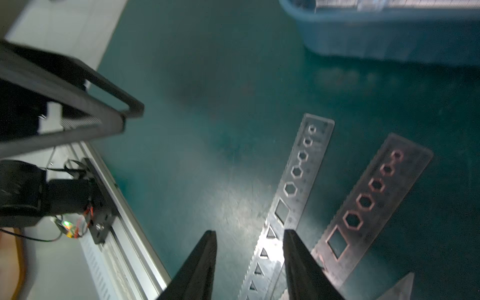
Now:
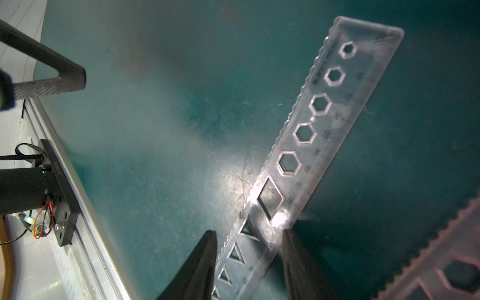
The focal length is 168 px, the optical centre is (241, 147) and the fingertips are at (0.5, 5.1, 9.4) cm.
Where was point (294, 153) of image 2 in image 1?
[292, 183]
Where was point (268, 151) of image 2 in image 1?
[277, 180]
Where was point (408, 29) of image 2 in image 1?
[337, 120]
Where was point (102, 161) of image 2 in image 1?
[144, 175]
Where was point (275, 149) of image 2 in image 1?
[282, 181]
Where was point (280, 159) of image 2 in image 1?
[285, 187]
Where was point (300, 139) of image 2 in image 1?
[295, 175]
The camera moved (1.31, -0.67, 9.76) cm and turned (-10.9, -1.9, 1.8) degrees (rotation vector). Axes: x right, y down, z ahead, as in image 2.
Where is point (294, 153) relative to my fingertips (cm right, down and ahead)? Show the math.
Match in image 1: (292, 183)
Lens distortion: small
Corrected for the turn = (292, 183) rotated by (10.9, 1.9, -1.8) degrees = (298, 149)
Parallax in x = 298 − 294 = 4 px, too small to triangulate
Depth ≈ 10.1 cm
Right of the camera = (x − centre x) × depth / focal length = (294 − 241) × 10.1 / 168 = 3.2 cm
Down from the camera = (y − centre y) × depth / focal length = (153 − 147) × 10.1 / 168 = 0.4 cm
From the fingertips = (right, down, depth) − fingertips = (3.2, 0.4, 10.1) − (0.5, 5.1, 9.4) = (2.7, -4.7, 0.7) cm
Between the fingers? no
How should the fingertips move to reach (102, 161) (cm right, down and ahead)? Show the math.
Match in image 1: (144, 175)
Lens distortion: small
Corrected for the turn = (144, 175) rotated by (10.9, 1.9, -1.8) degrees = (153, 145)
Parallax in x = 153 − 102 = 51 px
Pixels from centre = 153 − 241 = -88 px
Depth = (focal length × move right − pixels from centre × move ahead) / parallax = (168 × 1.31 − (-88) × 9.76) / 51 = (220.08 − (-858.88)) / 51 = 1078.96 / 51 = 21.2 cm
Right of the camera ≈ -17.7 cm
Down from the camera ≈ 1.7 cm
From the fingertips = (right, down, depth) − fingertips = (-17.7, 1.7, 21.2) − (0.5, 5.1, 9.4) = (-18.2, -3.4, 11.8) cm
Between the fingers? no
